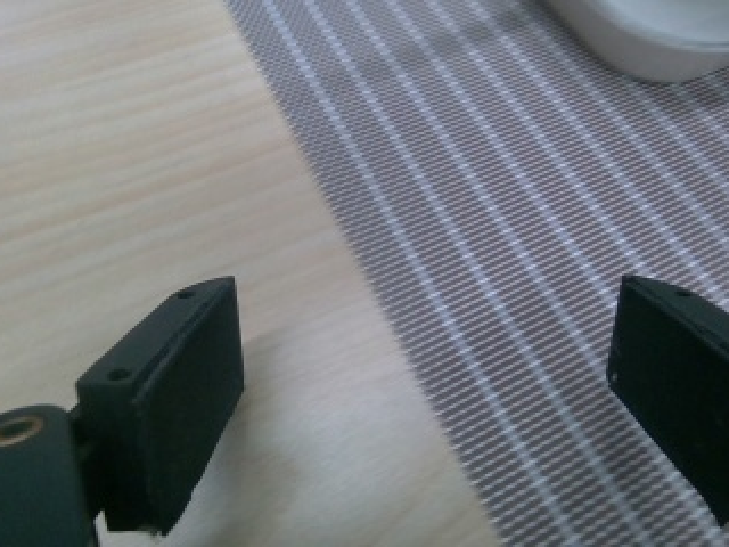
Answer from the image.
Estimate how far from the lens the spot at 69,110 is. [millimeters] 144 millimeters
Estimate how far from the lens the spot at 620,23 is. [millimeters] 139 millimeters
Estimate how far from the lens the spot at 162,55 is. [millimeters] 155 millimeters
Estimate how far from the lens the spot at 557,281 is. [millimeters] 119 millimeters
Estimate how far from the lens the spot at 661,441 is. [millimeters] 81 millimeters
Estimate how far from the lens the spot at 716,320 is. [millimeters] 72 millimeters
